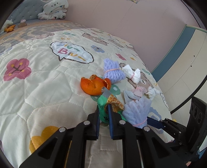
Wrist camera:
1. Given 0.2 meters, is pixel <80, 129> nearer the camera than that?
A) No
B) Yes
B)
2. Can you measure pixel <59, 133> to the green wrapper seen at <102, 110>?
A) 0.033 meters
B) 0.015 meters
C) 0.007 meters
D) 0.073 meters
D)
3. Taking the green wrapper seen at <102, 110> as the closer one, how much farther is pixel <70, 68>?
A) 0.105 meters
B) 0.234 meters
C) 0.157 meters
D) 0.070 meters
D)
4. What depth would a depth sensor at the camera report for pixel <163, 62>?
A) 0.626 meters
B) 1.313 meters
B)
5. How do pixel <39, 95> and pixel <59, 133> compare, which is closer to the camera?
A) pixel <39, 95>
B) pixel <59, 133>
B)
